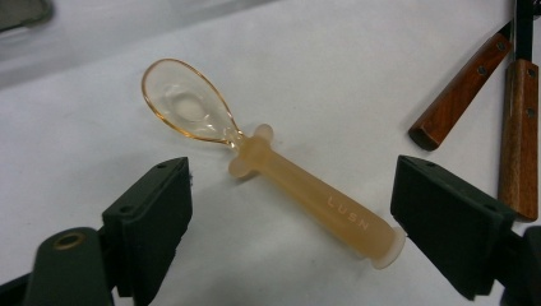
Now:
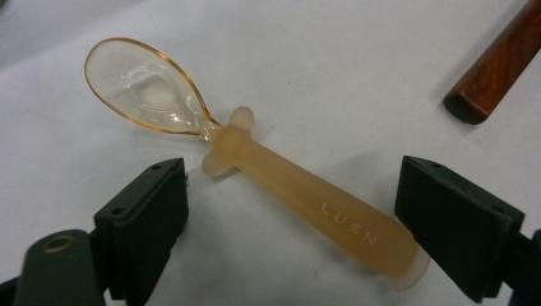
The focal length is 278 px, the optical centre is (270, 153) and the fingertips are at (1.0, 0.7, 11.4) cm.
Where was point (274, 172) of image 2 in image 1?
[289, 176]
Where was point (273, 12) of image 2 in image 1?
[283, 50]
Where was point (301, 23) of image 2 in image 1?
[305, 62]
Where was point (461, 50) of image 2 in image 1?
[420, 94]
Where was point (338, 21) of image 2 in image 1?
[332, 63]
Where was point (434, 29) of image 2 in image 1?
[402, 77]
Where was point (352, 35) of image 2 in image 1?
[343, 75]
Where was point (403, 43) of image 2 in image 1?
[380, 85]
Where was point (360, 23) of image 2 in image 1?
[349, 67]
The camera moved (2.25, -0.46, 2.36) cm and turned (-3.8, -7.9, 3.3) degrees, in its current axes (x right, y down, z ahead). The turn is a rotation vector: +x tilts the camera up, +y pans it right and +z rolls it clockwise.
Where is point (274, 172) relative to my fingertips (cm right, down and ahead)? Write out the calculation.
Same point in image 1: (289, 176)
Lens distortion: small
Corrected for the turn = (289, 176) rotated by (3.8, 7.9, -3.3) degrees = (329, 155)
Parallax in x = 329 − 274 = 55 px
Pixels from centre = 329 − 270 = 59 px
Depth = (focal length × move right − pixels from centre × move ahead) / parallax = (278 × 2.25 − 59 × 2.36) / 55 = (625.5 − 139.24) / 55 = 486.26 / 55 = 8.8 cm
Right of the camera = (x − centre x) × depth / focal length = (274 − 270) × 8.8 / 278 = 0.1 cm
Down from the camera = (y − centre y) × depth / focal length = (172 − 153) × 8.8 / 278 = 0.6 cm
From the fingertips = (right, down, depth) − fingertips = (0.1, 0.6, 8.8) − (1.0, 0.7, 11.4) = (-0.9, -0.1, -2.6) cm
Between the fingers? yes
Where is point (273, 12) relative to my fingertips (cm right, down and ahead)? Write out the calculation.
Same point in image 1: (283, 50)
Lens distortion: small
Corrected for the turn = (283, 50) rotated by (3.8, 7.9, -3.3) degrees = (316, 25)
Parallax in x = 316 − 273 = 43 px
Pixels from centre = 316 − 270 = 46 px
Depth = (focal length × move right − pixels from centre × move ahead) / parallax = (278 × 2.25 − 46 × 2.36) / 43 = (625.5 − 108.56) / 43 = 516.94 / 43 = 12.0 cm
Right of the camera = (x − centre x) × depth / focal length = (273 − 270) × 12.0 / 278 = 0.1 cm
Down from the camera = (y − centre y) × depth / focal length = (12 − 153) × 12.0 / 278 = -6.1 cm
From the fingertips = (right, down, depth) − fingertips = (0.1, -6.1, 12.0) − (1.0, 0.7, 11.4) = (-0.9, -6.8, 0.6) cm
Between the fingers? no
